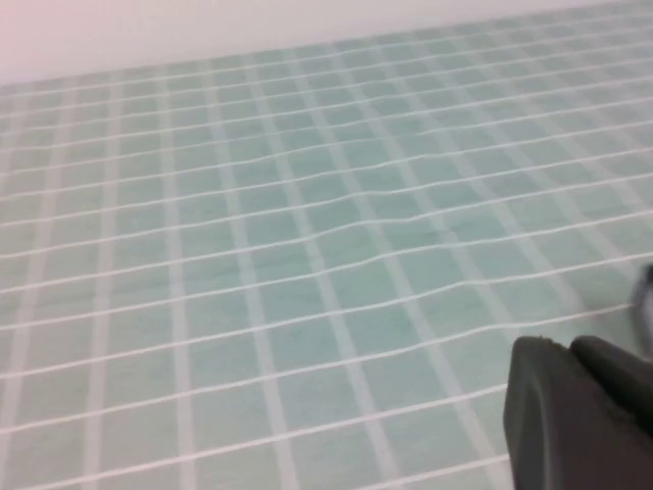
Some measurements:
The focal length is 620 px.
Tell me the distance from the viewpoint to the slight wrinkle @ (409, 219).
The camera is 17.8 inches from the slight wrinkle @ (409, 219).
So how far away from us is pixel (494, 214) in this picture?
That's 17.7 inches.
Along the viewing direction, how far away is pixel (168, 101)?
24.8 inches.
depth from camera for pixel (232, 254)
The depth is 17.2 inches.
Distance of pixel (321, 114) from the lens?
The depth is 23.1 inches.
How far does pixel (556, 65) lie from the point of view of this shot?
Roughly 25.0 inches from the viewpoint.
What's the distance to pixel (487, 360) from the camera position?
Somewhere near 13.7 inches.
